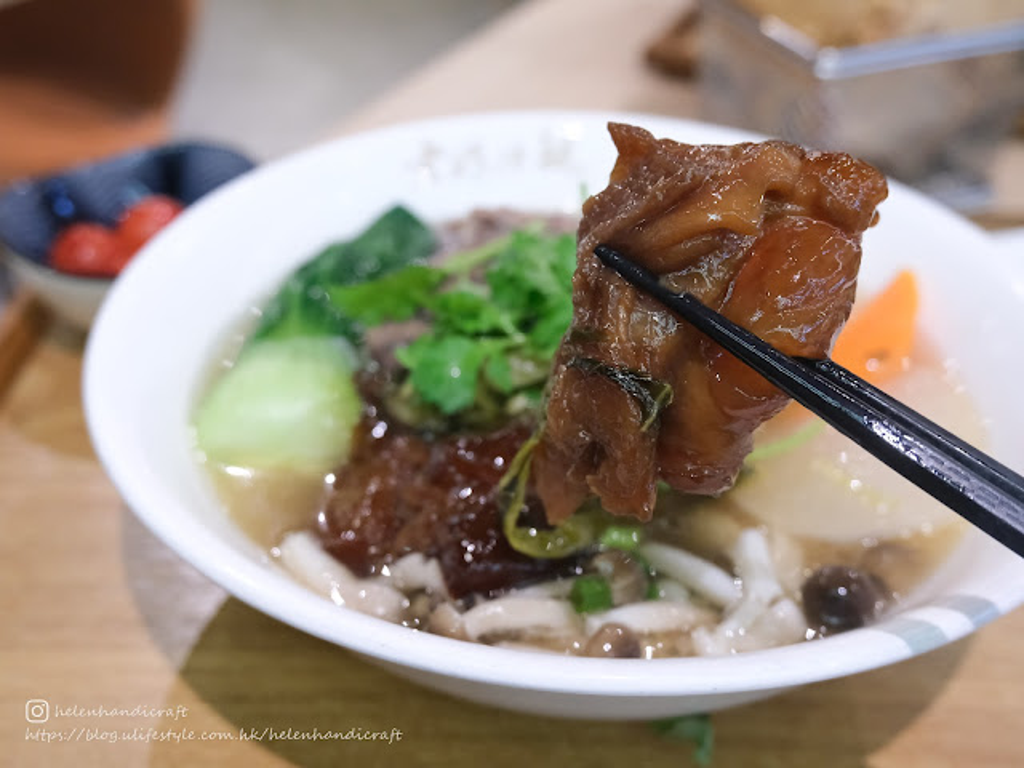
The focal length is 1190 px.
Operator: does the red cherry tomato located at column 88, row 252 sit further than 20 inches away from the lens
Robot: no
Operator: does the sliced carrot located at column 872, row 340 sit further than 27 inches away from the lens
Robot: no
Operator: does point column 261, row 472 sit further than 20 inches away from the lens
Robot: no
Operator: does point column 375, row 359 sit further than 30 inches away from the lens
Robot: no
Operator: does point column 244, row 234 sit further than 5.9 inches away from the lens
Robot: yes
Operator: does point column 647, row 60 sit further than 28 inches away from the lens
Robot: no
